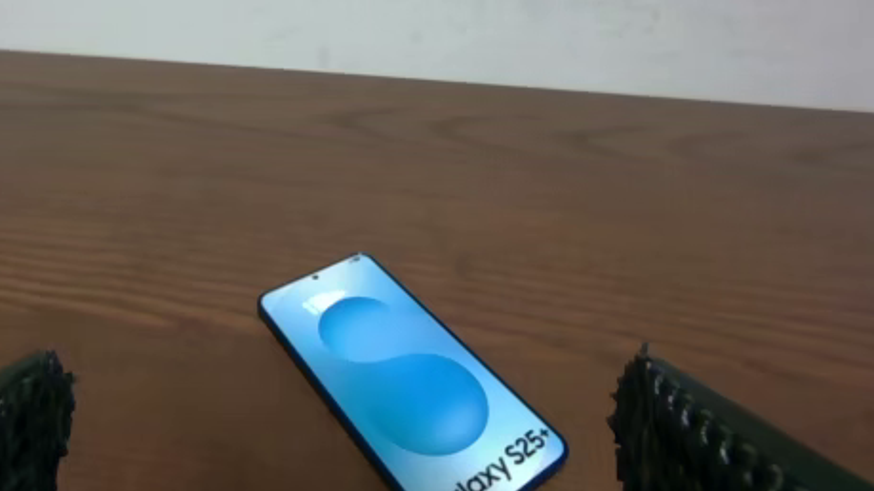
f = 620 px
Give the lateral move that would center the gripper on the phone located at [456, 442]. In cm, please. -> 4.7 centimeters right
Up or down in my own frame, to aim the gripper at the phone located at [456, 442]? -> down
